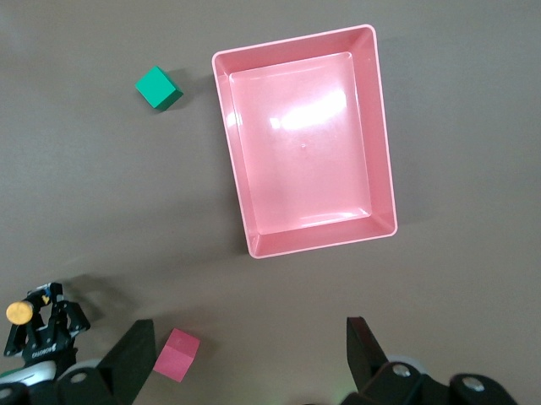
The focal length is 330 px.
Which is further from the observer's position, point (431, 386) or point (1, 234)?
point (1, 234)

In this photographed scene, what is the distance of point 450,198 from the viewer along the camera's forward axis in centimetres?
61.3

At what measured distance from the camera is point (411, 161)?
60.0 cm

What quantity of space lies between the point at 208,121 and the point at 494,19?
0.522 metres

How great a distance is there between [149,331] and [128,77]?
0.551 m

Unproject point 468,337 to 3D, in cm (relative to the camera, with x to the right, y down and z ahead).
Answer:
(40.4, 27.5, 66.8)

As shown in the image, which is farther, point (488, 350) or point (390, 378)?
point (488, 350)

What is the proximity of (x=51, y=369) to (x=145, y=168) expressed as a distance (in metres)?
0.349

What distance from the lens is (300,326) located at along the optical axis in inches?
26.13

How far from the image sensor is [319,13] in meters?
0.553

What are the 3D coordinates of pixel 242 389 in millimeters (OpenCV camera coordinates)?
(-65, 396, 692)

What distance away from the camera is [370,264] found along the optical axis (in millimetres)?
638

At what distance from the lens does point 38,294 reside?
53.2 cm

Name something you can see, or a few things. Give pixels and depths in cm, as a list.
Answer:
- button (18, 310): 49.6 cm

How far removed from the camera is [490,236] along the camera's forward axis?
62.7 cm

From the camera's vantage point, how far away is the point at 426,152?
0.597m

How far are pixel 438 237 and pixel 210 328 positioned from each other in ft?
1.598

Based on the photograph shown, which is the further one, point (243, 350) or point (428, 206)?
point (243, 350)
